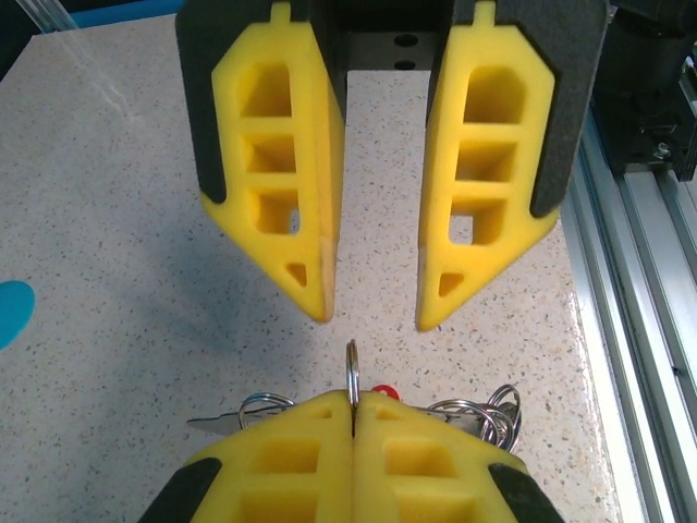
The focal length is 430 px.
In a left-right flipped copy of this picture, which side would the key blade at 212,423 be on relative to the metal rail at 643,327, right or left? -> right
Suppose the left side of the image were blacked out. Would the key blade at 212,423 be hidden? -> yes
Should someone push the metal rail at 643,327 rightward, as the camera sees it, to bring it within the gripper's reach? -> no
